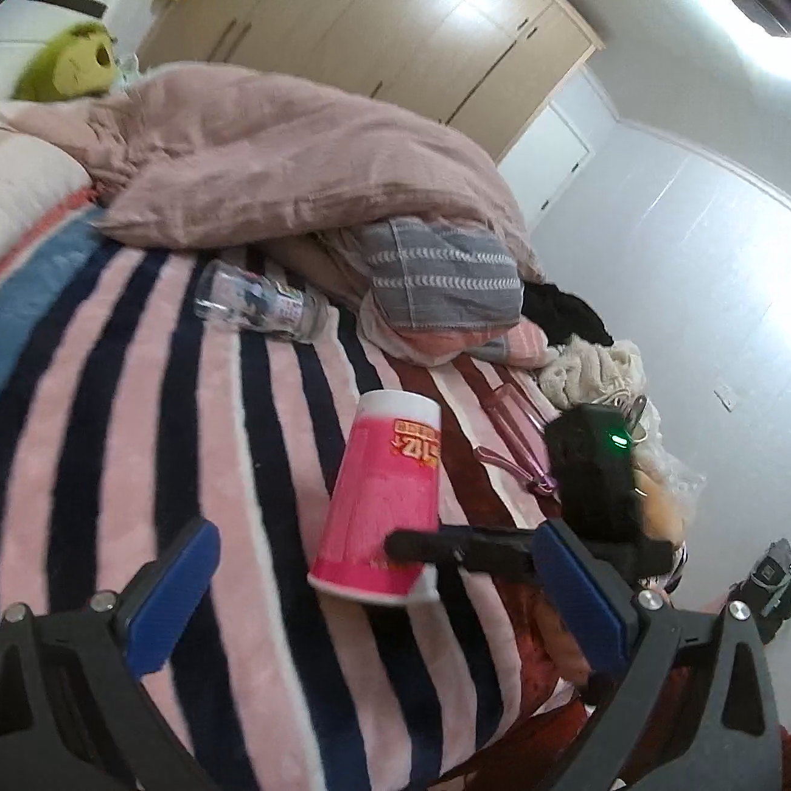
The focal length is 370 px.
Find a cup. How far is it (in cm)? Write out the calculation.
Pixel: (382, 505)
Edges: (332, 496), (439, 499)
Apparent size = √((439 − 332)² + (499 − 496)²) = 107 px
True size ≈ 6.6 cm
Depth = focal length × true size ÷ apparent size = 370 × 6.6 ÷ 107 = 22.8 cm
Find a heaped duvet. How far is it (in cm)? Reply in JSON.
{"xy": [286, 159], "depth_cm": 43.6}
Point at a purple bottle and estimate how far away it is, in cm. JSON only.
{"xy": [513, 439], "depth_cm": 51.2}
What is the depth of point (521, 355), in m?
0.762
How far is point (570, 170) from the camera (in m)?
2.432
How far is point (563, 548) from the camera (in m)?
0.090
